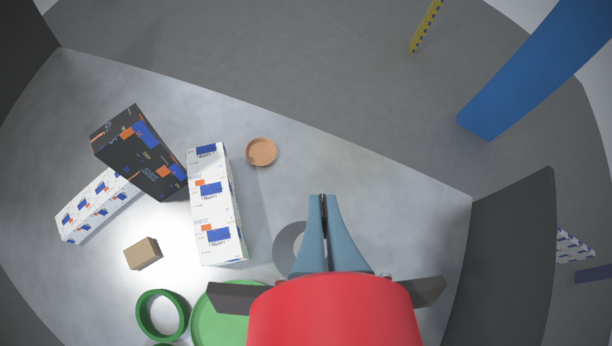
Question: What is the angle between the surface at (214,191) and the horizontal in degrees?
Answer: 0°

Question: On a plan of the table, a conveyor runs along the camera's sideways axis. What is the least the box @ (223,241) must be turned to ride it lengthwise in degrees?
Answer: 75°

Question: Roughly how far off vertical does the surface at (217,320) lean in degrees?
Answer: 90°

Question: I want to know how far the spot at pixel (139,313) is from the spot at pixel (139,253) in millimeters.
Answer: 105 mm

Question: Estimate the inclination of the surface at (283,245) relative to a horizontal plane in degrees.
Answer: 63°

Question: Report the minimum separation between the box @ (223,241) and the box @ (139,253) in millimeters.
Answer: 94 mm

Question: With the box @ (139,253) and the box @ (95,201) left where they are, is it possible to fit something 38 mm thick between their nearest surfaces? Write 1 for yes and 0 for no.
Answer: 1

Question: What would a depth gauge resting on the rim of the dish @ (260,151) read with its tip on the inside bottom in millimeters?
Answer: 10 mm

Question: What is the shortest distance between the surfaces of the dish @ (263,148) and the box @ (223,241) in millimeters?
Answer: 30 mm

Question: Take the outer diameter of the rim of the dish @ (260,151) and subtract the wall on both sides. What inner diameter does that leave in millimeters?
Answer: 55 mm

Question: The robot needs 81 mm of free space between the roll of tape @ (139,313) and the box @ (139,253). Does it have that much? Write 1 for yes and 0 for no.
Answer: 0

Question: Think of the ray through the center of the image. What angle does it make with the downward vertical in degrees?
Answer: 22°

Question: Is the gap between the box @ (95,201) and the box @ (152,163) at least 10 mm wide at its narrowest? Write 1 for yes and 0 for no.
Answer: 1

